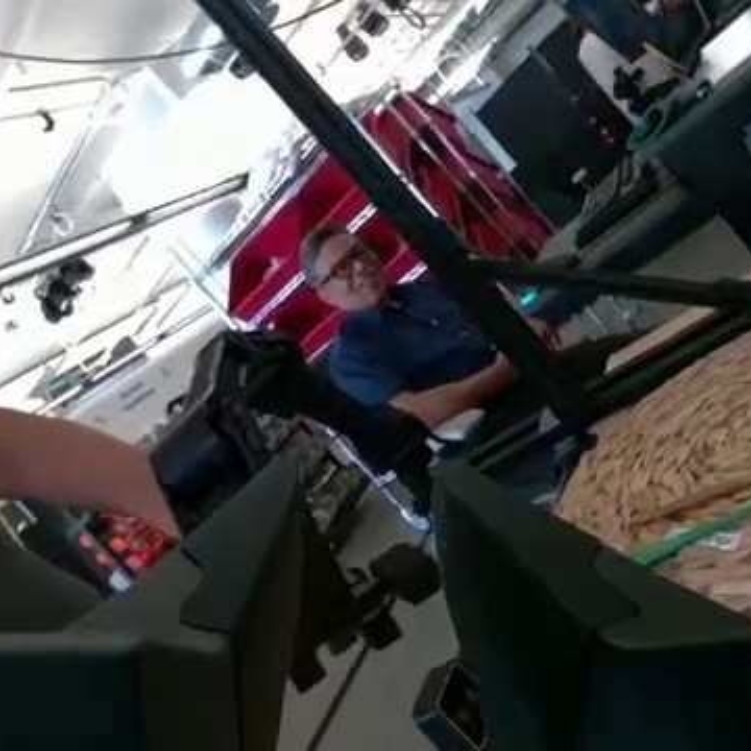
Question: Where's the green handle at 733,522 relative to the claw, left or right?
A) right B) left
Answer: A

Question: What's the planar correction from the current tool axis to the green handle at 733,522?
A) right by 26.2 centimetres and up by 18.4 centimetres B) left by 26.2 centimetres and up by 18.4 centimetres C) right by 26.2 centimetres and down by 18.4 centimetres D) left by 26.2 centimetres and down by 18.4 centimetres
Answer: C

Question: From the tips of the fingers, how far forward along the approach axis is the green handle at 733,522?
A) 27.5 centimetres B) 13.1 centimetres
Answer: A

